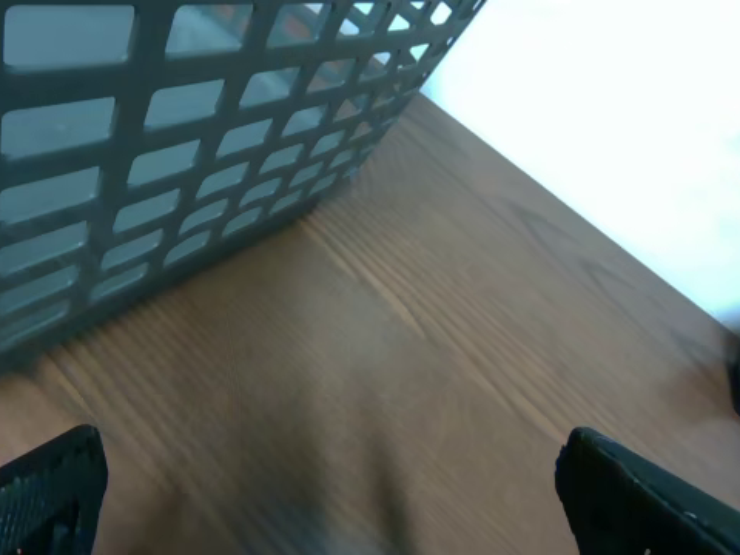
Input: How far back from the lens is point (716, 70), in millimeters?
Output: Approximately 487 mm.
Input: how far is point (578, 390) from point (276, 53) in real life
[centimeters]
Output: Approximately 33.4 cm.
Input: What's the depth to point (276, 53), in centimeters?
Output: Approximately 14.8 cm.
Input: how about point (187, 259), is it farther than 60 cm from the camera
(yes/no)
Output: No.
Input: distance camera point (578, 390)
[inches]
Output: Approximately 15.1 in.
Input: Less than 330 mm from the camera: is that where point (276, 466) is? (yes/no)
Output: Yes.
